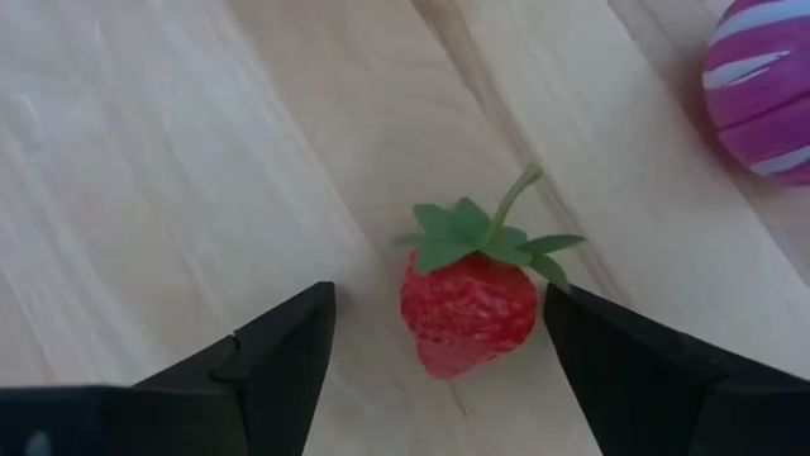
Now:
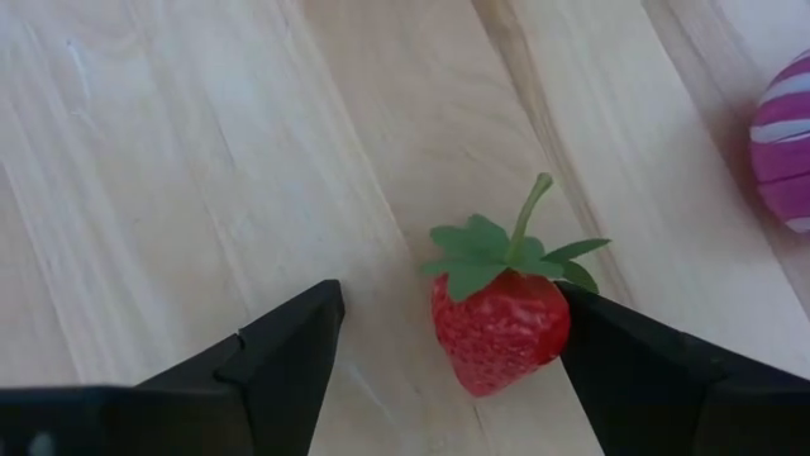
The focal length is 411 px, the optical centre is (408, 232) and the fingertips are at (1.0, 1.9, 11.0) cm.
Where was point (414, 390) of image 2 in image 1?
[395, 385]
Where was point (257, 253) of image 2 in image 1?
[224, 270]
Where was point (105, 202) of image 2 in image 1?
[72, 238]
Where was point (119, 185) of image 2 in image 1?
[83, 220]
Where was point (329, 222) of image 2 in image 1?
[291, 232]
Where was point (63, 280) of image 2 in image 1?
[43, 317]
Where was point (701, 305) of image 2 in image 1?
[677, 265]
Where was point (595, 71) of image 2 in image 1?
[539, 40]
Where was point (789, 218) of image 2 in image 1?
[752, 162]
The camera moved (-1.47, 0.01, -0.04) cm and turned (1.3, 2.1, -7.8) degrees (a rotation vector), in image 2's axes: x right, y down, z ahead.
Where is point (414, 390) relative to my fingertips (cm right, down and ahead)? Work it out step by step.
Match in image 1: (395, 385)
Lens distortion: small
Corrected for the turn = (395, 385) rotated by (-1.3, -2.1, 7.8) degrees = (358, 392)
Parallax in x = 358 - 414 = -56 px
Pixels from centre = 358 - 408 = -50 px
Depth = (focal length × move right - pixels from centre × move ahead) / parallax = (411 × (-1.47) - (-50) × (-0.04)) / (-56) = (-604.17 - 2) / (-56) = -606.17 / (-56) = 10.8 cm
Right of the camera = (x - centre x) × depth / focal length = (414 - 408) × 10.8 / 411 = 0.2 cm
Down from the camera = (y - centre y) × depth / focal length = (390 - 232) × 10.8 / 411 = 4.2 cm
Offset = (right, down, depth) - fingertips = (0.2, 4.2, 10.8) - (1.0, 1.9, 11.0) = (-0.8, 2.3, -0.2) cm
Is that point where the fingertips would close? no
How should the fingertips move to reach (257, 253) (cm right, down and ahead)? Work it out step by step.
Match in image 1: (224, 270)
Lens distortion: small
Corrected for the turn = (224, 270) rotated by (-1.3, -2.1, 7.8) degrees = (201, 253)
Parallax in x = 201 - 257 = -56 px
Pixels from centre = 201 - 408 = -207 px
Depth = (focal length × move right - pixels from centre × move ahead) / parallax = (411 × (-1.47) - (-207) × (-0.04)) / (-56) = (-604.17 - 8.28) / (-56) = -612.45 / (-56) = 10.9 cm
Right of the camera = (x - centre x) × depth / focal length = (257 - 408) × 10.9 / 411 = -4.0 cm
Down from the camera = (y - centre y) × depth / focal length = (253 - 232) × 10.9 / 411 = 0.6 cm
Offset = (right, down, depth) - fingertips = (-4.0, 0.6, 10.9) - (1.0, 1.9, 11.0) = (-5.0, -1.3, -0.1) cm
Is that point where the fingertips would close? no
